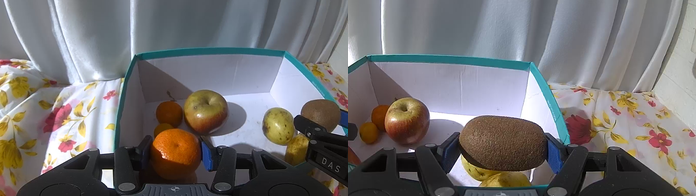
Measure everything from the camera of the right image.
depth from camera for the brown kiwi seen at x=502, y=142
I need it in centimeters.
11.3 cm.
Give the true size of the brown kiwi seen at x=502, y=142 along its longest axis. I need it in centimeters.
around 5.6 cm
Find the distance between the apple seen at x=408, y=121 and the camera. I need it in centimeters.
Maybe 22.3 cm.
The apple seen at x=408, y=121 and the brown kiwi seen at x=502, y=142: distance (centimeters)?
~16.4 cm
